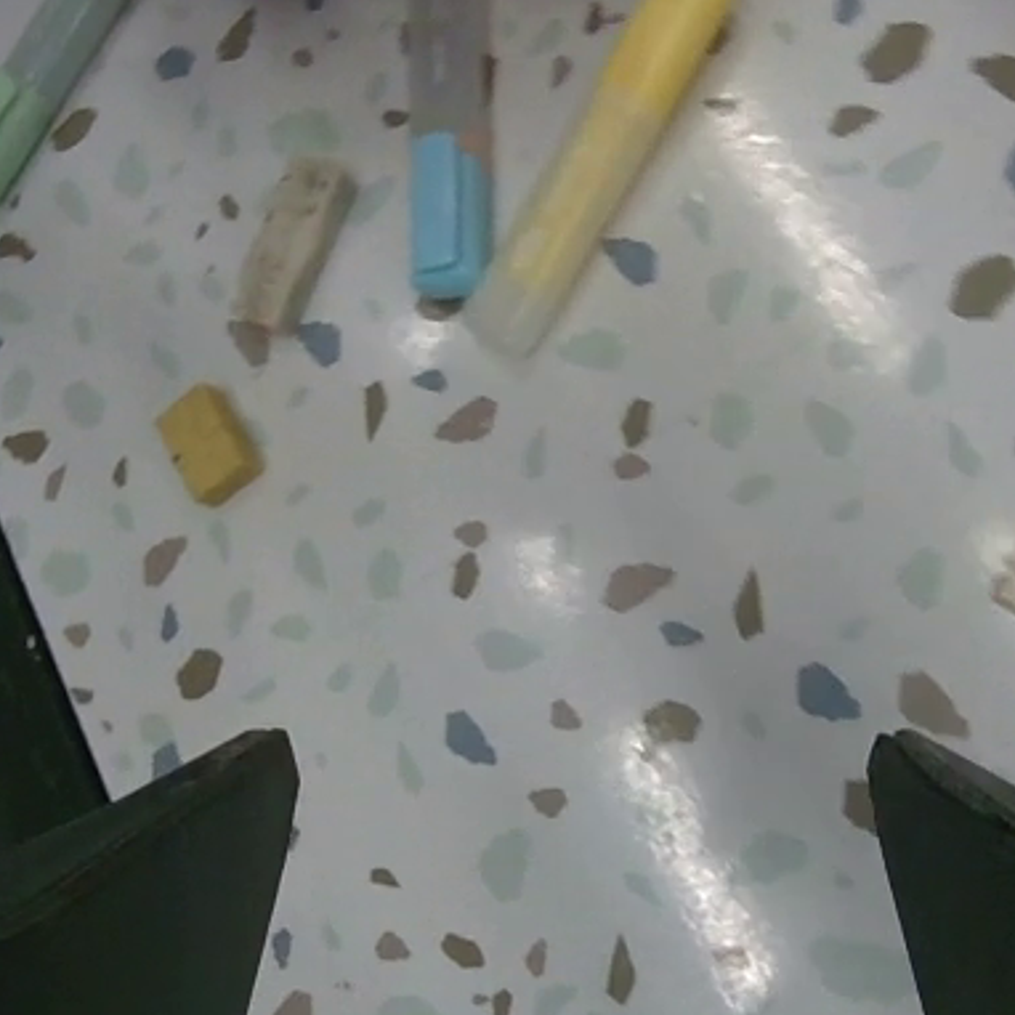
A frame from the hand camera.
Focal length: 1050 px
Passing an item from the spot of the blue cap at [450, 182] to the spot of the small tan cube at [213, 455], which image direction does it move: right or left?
left

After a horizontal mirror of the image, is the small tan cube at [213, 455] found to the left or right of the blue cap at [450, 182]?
right

